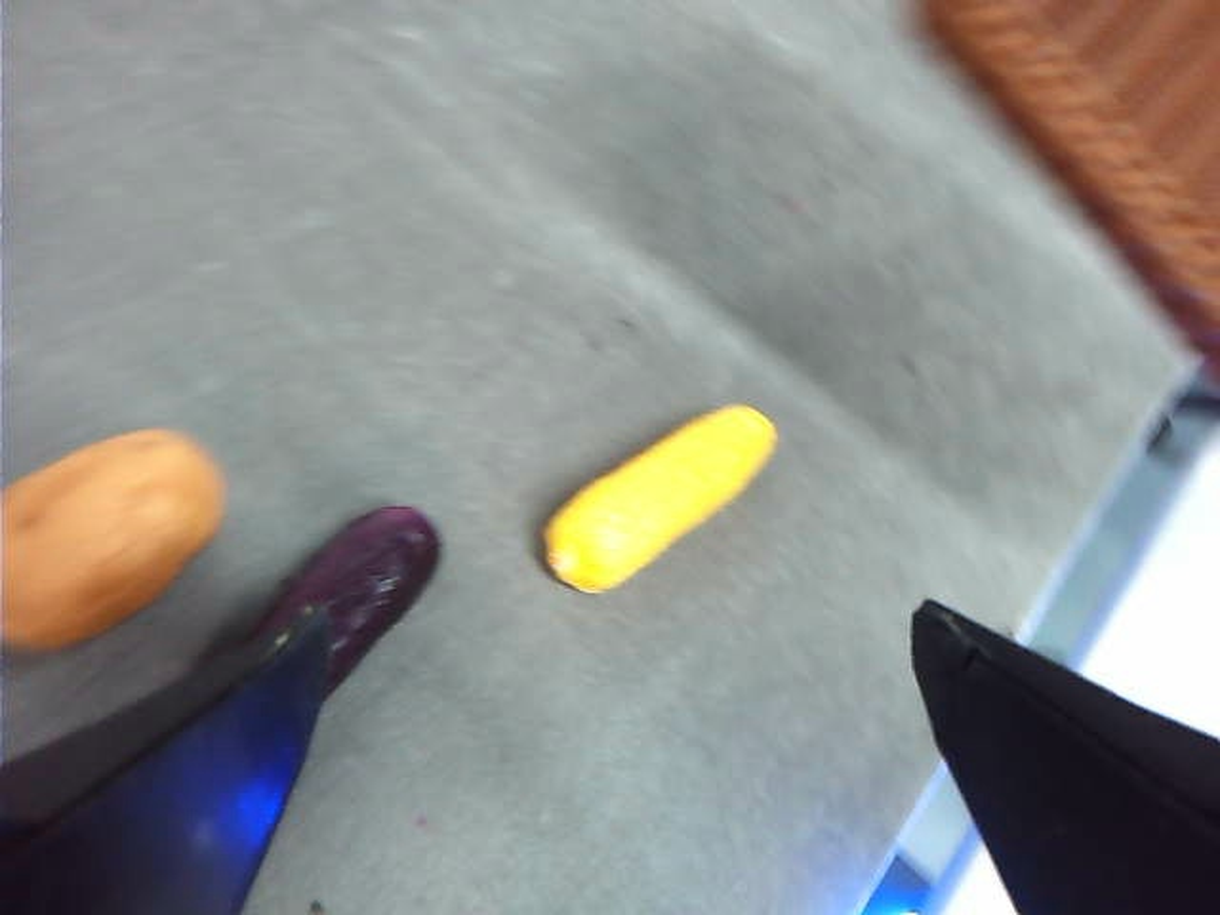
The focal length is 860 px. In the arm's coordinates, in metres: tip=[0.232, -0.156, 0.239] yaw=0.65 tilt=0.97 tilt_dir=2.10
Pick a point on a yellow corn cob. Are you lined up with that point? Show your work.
Yellow corn cob: at (620, 523)
Going straight down, the gripper lands at: (515, 879)
Gap right in the picture ≈ 0.032 m
Gap up in the picture ≈ 0.128 m
Picture right, in the arm's axes = (cos(yaw), sin(yaw)) = (cos(0.65), sin(0.65)) = (0.796, 0.605)
Picture up, in the arm's axes = (-sin(yaw), cos(yaw)) = (-0.605, 0.796)
Move = gap right × picture right + gap up × picture up = 0.032 × (0.796, 0.605) + 0.128 × (-0.605, 0.796) = (-0.052, 0.121) m
Target = tip + move = (0.232, -0.156) + (-0.052, 0.121) = (0.180, -0.035) m
Distance to move = √((-0.052)² + 0.121²) = 0.132 m
Lined up (within 0.02 m)? 0.132 ≥ 0.02, so no
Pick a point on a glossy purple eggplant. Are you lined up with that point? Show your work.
Glossy purple eggplant: at (374, 567)
Going straight down, the gripper lands at: (515, 879)
Gap right in the picture ≈ -0.064 m
Gap up in the picture ≈ 0.100 m
Picture right, in the arm's axes = (cos(yaw), sin(yaw)) = (cos(0.65), sin(0.65)) = (0.796, 0.605)
Picture up, in the arm's axes = (-sin(yaw), cos(yaw)) = (-0.605, 0.796)
Move = gap right × picture right + gap up × picture up = -0.064 × (0.796, 0.605) + 0.100 × (-0.605, 0.796) = (-0.111, 0.041) m
Target = tip + move = (0.232, -0.156) + (-0.111, 0.041) = (0.121, -0.115) m
Distance to move = √((-0.111)² + 0.041²) = 0.118 m
Lined up (within 0.02 m)? 0.118 ≥ 0.02, so no
